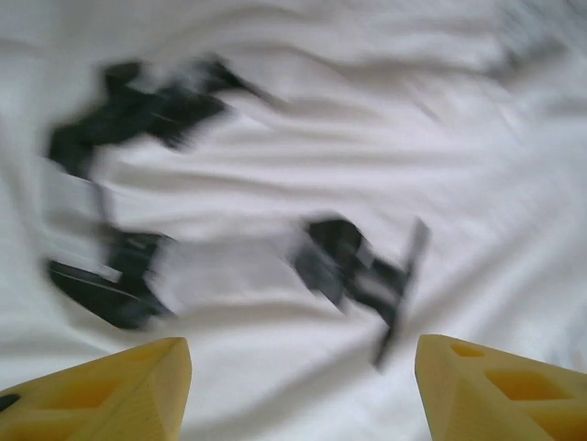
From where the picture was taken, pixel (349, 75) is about 25.5 centimetres away.
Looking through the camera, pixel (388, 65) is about 26.2 centimetres away.
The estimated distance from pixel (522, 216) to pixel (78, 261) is 33.2 centimetres.
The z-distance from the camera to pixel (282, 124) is 24.4 centimetres.
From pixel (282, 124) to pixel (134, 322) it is 16.1 centimetres.
